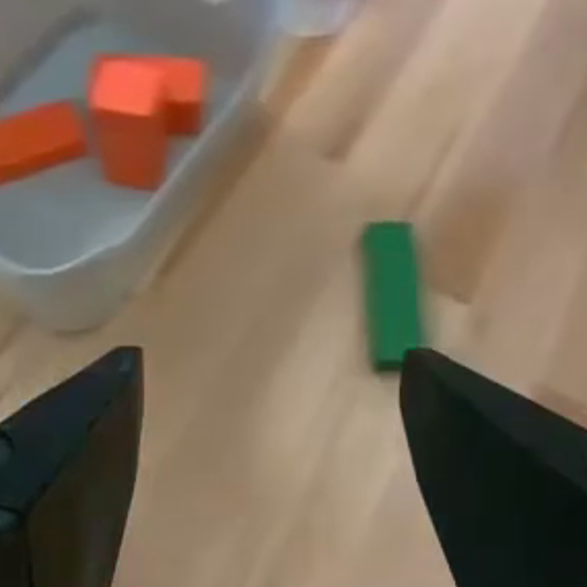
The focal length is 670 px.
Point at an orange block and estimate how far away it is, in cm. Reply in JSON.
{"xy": [19, 145], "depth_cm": 34.2}
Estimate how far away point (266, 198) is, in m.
0.355
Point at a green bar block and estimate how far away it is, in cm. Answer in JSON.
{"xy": [394, 309], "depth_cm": 31.5}
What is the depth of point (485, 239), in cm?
35.0
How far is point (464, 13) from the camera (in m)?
0.431
